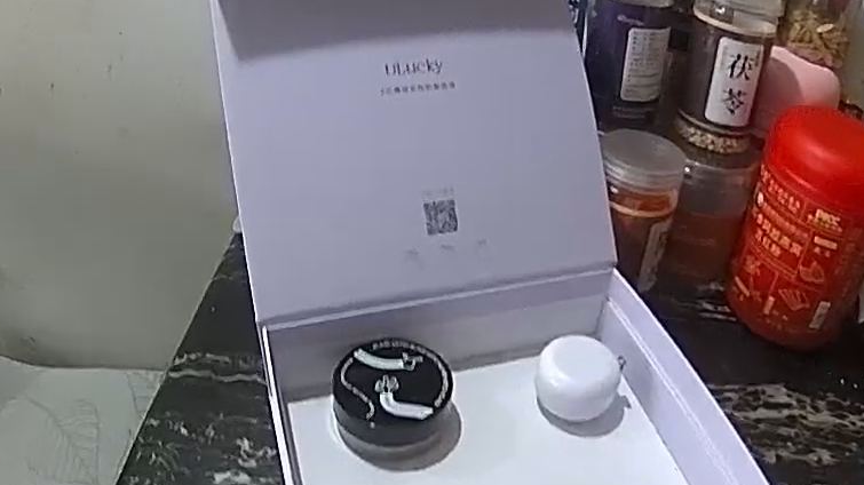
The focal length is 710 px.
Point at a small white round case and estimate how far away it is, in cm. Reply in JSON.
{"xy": [583, 379], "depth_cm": 37.5}
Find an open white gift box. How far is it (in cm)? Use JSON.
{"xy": [731, 459], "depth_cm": 31.6}
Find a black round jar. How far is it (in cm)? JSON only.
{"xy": [394, 400], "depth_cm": 37.4}
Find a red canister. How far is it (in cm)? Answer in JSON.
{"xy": [818, 223], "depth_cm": 36.4}
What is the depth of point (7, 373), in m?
0.83
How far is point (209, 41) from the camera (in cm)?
57.8
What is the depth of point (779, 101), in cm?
40.4
